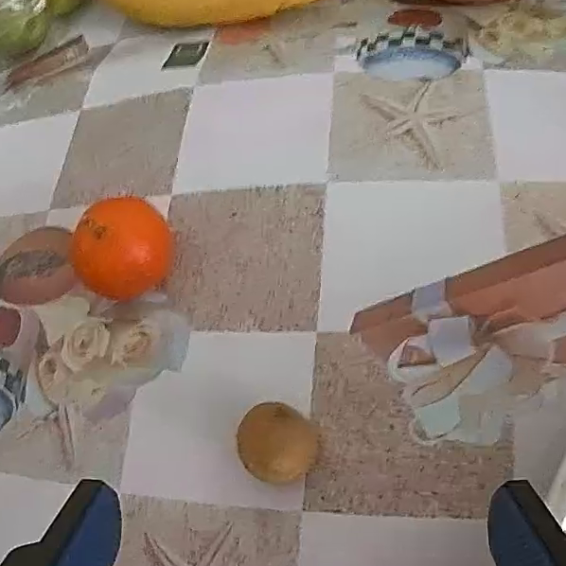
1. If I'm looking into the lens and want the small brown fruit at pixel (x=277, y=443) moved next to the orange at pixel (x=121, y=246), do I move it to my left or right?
right
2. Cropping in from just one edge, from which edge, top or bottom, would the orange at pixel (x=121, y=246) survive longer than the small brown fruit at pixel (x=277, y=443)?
bottom
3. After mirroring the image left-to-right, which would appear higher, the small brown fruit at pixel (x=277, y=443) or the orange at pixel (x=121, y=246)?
the orange
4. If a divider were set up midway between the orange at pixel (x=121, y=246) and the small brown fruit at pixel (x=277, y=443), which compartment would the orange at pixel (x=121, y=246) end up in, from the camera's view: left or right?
left
